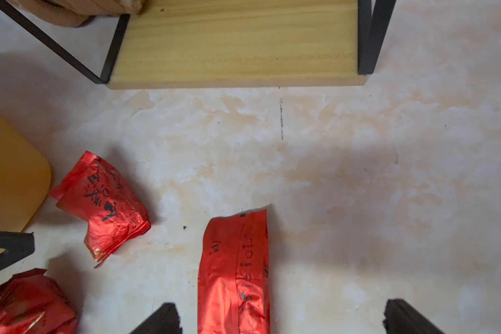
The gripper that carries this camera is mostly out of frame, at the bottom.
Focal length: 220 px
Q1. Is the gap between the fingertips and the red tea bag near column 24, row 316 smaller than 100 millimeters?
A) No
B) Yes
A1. A

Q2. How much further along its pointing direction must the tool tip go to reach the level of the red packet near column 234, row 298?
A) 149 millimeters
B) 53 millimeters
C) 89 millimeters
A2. B

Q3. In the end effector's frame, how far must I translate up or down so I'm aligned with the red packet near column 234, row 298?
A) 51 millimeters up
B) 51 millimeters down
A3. B

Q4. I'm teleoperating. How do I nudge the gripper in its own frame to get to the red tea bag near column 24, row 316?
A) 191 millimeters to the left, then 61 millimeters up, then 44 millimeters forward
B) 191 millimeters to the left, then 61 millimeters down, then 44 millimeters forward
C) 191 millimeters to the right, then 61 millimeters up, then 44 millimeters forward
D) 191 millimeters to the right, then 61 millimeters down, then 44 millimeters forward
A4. B

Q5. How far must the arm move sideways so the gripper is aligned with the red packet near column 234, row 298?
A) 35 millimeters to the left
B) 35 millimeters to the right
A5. A

